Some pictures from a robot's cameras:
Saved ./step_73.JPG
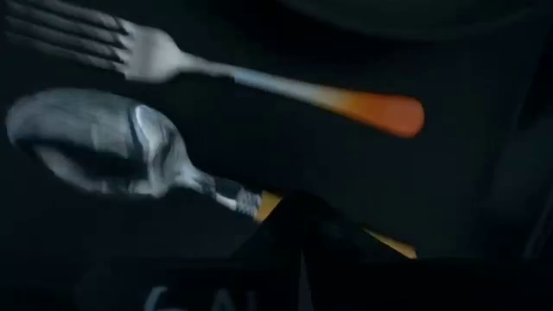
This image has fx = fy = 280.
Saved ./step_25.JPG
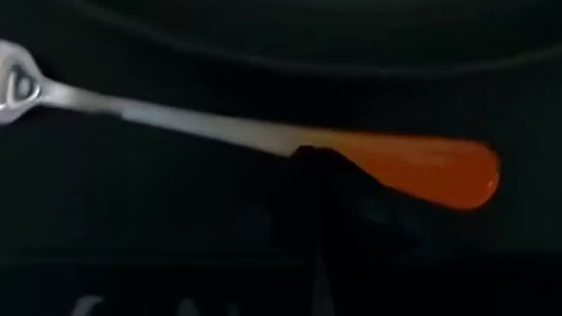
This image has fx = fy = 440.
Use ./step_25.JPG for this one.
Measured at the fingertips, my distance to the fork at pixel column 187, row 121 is 4 centimeters.
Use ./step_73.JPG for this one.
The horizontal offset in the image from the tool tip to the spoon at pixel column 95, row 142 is 9 centimeters to the left.
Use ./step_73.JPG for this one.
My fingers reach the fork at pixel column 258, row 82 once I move 2 centimeters to the left, 4 centimeters up and 4 centimeters forward.
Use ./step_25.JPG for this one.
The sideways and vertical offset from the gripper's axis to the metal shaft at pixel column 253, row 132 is 2 centimeters to the left and 1 centimeter up.
